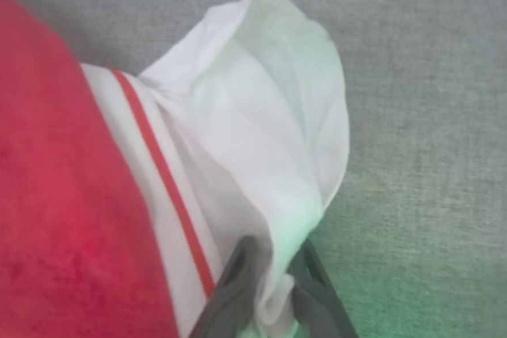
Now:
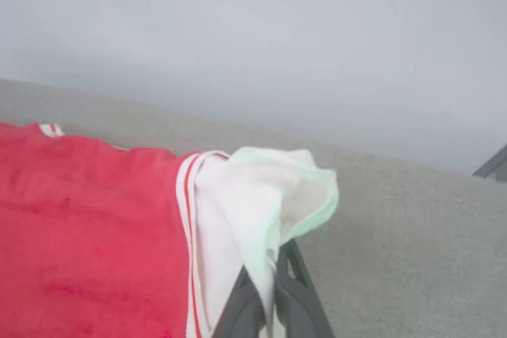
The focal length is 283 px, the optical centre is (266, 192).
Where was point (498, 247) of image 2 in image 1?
out of view
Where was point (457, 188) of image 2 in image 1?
out of view
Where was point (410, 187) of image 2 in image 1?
out of view
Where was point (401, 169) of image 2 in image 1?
out of view
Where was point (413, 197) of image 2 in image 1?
out of view
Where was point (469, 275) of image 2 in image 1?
out of view
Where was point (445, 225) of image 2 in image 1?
out of view
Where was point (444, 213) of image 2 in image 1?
out of view
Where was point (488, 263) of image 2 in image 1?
out of view
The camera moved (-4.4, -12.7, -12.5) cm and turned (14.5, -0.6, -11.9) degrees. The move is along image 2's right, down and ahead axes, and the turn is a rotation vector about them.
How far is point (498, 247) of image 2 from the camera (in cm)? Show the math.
Match in image 1: out of view, so can't triangulate
Estimated depth ≈ 27.7 cm
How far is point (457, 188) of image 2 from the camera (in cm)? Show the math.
Match in image 1: out of view, so can't triangulate
Estimated depth ≈ 30.6 cm
